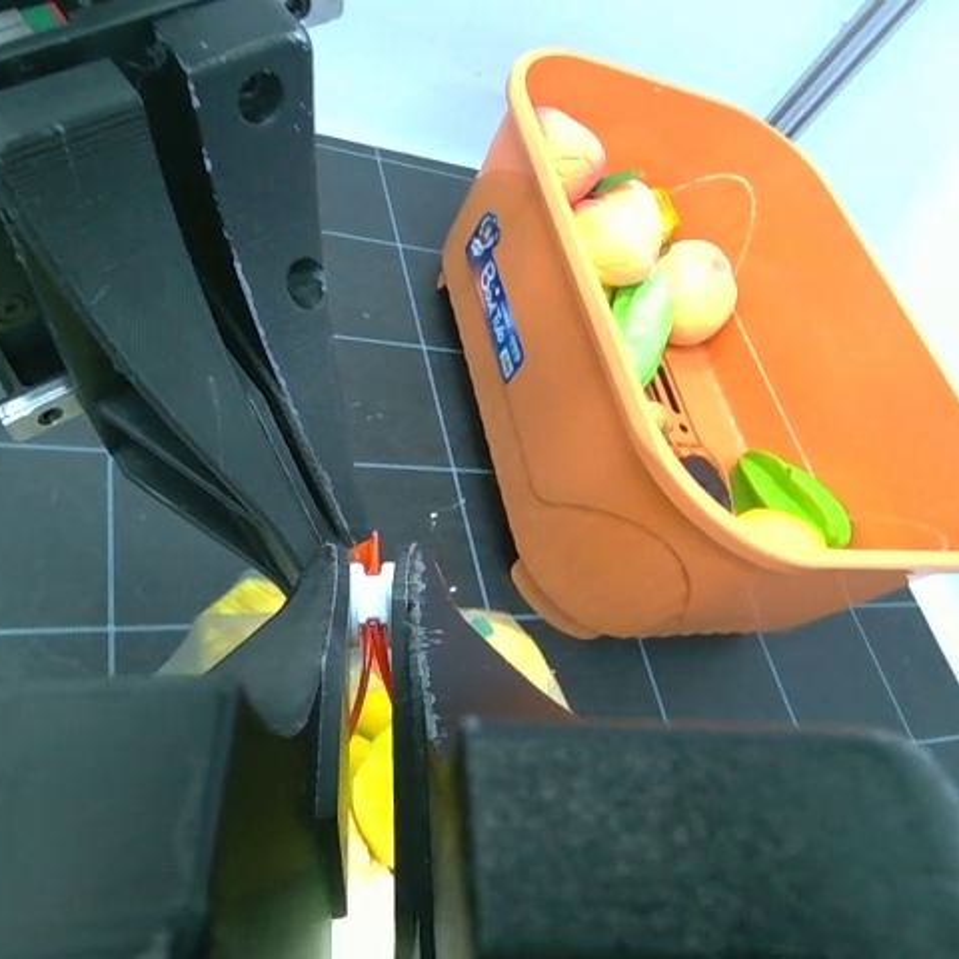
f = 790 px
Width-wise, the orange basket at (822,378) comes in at 0.291 m.
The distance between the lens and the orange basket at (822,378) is 0.560 m.
